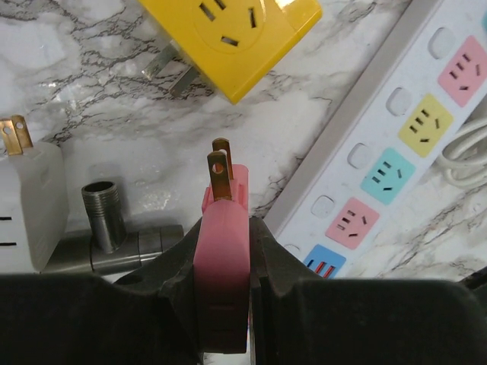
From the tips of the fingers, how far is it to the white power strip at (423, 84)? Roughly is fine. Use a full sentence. Right now, the white power strip at (423, 84) is 6 inches from the gripper tips.
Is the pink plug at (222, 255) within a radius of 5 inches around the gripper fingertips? Yes
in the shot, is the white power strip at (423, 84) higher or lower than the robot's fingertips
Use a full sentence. In the shot, the white power strip at (423, 84) appears higher than the robot's fingertips.
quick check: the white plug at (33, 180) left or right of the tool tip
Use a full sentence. Relative to my fingers, the white plug at (33, 180) is on my left.
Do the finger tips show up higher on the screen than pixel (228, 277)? Yes.
